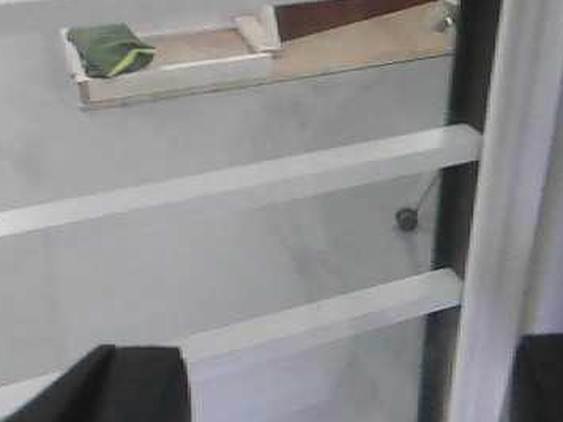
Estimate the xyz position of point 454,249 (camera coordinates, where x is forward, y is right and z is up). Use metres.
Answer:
(0.301, 0.068, -0.015)

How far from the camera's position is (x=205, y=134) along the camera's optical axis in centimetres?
23.4

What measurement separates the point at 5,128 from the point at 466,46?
0.145 m

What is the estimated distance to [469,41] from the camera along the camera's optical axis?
9.97 inches

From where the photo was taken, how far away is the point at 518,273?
1.063 feet

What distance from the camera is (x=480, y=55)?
0.255 metres

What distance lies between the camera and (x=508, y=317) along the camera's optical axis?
1.086 ft

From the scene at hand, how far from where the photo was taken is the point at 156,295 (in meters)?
0.250

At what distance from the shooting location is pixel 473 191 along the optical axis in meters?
0.289

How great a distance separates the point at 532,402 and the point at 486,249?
0.663 feet

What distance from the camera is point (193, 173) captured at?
0.234m

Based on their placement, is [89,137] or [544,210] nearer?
[89,137]

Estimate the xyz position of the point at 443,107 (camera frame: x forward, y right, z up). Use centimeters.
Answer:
(27.1, 5.8, 3.7)

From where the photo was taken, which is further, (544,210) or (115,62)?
(544,210)

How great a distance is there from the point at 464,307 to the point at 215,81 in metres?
0.149

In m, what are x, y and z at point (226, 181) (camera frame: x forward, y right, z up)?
(0.238, -0.017, 0.009)

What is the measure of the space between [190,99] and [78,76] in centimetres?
3.4

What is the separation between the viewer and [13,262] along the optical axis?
23.2 cm

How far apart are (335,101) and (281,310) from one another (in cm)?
7.8

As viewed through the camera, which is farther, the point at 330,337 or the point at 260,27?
the point at 330,337

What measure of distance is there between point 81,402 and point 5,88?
0.128 m
